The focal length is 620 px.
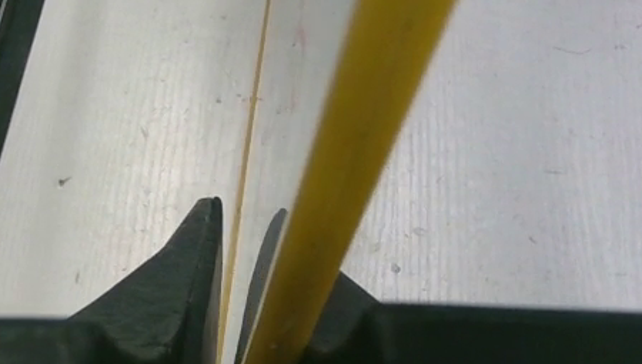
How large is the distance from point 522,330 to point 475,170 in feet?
0.926

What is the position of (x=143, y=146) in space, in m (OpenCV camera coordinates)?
(-0.092, -0.018, 0.311)

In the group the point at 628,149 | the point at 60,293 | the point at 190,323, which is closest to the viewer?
the point at 190,323

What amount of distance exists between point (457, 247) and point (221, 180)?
0.382ft

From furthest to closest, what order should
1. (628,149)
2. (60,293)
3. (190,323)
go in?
(628,149), (60,293), (190,323)

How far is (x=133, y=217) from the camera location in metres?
0.300

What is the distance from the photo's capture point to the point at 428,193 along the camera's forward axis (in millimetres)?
307

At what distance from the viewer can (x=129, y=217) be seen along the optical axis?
300mm

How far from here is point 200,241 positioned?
11.5 cm

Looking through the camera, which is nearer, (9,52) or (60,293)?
(60,293)

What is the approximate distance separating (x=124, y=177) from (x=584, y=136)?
0.228 metres

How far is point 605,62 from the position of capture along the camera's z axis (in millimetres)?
330

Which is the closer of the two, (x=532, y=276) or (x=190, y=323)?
(x=190, y=323)

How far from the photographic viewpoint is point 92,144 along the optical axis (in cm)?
31.1

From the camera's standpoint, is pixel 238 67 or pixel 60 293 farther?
pixel 238 67

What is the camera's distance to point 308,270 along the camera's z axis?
67 mm

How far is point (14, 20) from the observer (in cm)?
33.6

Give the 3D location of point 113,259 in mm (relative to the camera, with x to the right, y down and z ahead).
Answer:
(-101, 37, 293)

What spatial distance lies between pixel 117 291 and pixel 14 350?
0.060m

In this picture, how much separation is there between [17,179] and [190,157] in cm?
9.1

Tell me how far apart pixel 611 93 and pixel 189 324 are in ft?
0.987

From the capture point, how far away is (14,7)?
1.111 ft

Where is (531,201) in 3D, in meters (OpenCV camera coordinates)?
(0.098, 0.009, 0.307)
